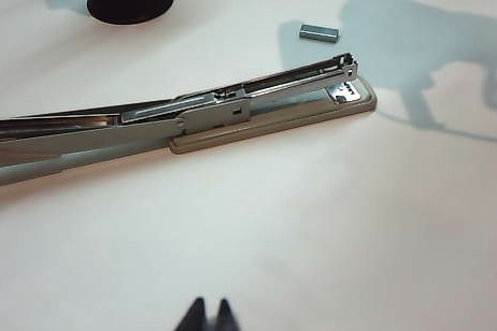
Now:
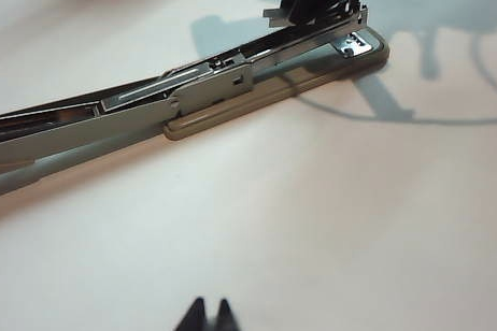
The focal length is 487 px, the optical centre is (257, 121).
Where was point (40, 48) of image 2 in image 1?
[69, 70]
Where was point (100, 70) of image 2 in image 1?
[120, 92]
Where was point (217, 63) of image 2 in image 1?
[222, 95]
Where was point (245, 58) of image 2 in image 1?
[246, 93]
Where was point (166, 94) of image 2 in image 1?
[174, 114]
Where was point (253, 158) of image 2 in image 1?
[246, 175]
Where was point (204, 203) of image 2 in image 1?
[202, 211]
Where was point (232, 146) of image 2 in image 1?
[229, 164]
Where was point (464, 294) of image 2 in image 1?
[412, 299]
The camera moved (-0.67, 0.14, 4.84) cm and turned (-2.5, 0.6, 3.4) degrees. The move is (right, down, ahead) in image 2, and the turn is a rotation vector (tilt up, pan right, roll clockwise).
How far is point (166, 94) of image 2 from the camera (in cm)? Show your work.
In image 1: (174, 114)
Lens distortion: small
Corrected for the turn = (174, 114) rotated by (2.5, -0.6, -3.4) degrees = (168, 98)
Shift in y = 98 - 94 = 4 px, too small to triangulate
Depth: about 27.7 cm
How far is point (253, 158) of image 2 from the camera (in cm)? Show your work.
In image 1: (246, 175)
Lens distortion: small
Corrected for the turn = (246, 175) rotated by (2.5, -0.6, -3.4) degrees = (244, 154)
Shift in x = 244 - 253 = -9 px, too small to triangulate
Depth: about 27.5 cm
